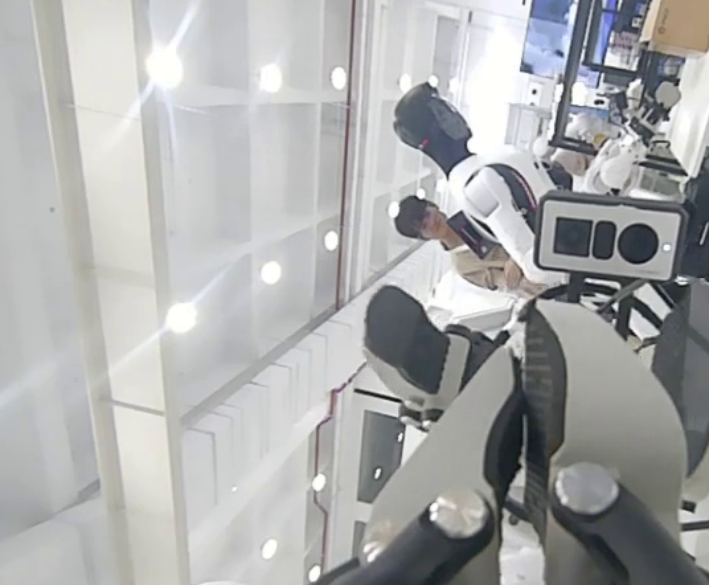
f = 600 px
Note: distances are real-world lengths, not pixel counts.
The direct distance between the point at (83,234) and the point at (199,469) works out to 5.8 feet.
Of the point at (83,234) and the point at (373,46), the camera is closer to the point at (83,234).
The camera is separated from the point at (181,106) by 14.4 feet.
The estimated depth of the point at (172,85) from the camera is 14.2 feet.
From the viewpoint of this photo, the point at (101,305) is 14.4 feet away.
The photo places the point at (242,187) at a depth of 16.1 feet.
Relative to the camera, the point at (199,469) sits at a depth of 15.8 feet.
